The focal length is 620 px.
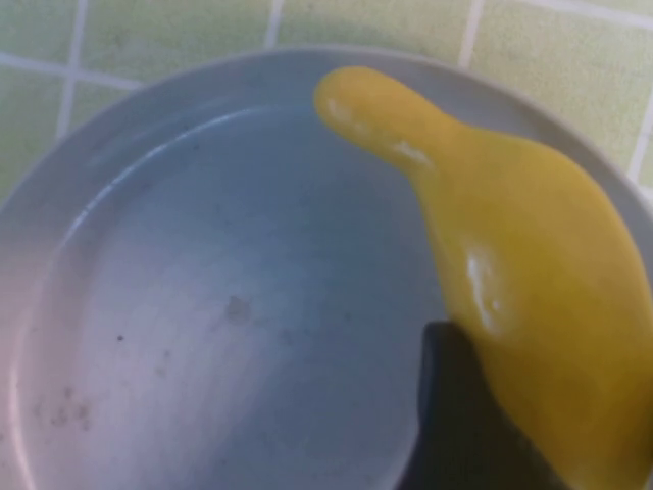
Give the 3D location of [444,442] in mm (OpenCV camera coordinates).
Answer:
(15, 22, 75)

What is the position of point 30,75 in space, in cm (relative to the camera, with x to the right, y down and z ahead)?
(-7.7, -4.8, 16.4)

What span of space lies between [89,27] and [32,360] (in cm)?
9.0

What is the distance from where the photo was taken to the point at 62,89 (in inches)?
6.43

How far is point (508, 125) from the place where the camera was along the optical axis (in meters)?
0.157

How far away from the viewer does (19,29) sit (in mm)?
163

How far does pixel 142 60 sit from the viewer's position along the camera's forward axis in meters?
0.162

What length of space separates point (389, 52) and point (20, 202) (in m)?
0.102

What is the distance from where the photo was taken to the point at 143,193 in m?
0.162

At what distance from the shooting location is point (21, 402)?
0.560 feet

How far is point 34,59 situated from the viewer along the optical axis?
0.537ft

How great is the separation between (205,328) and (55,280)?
0.138 feet

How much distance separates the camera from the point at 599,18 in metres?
0.153

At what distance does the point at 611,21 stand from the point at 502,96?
0.104ft

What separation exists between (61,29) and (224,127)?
0.050 meters

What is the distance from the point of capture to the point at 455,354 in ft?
0.332

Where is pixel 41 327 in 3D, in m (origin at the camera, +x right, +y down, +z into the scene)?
(-0.076, 0.019, 0.168)

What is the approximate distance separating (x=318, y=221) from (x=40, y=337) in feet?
0.268
